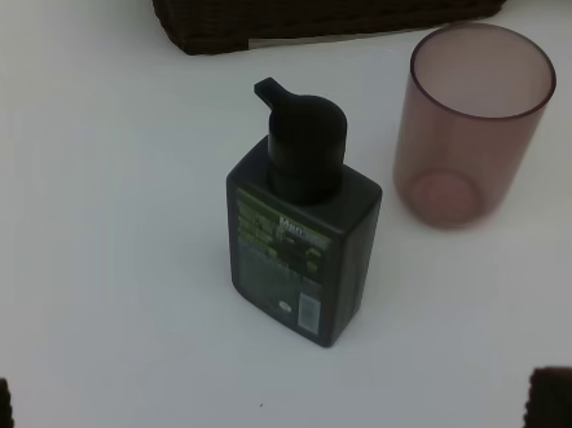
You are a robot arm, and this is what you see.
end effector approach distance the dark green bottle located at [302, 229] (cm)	19.6
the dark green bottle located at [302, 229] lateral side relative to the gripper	right
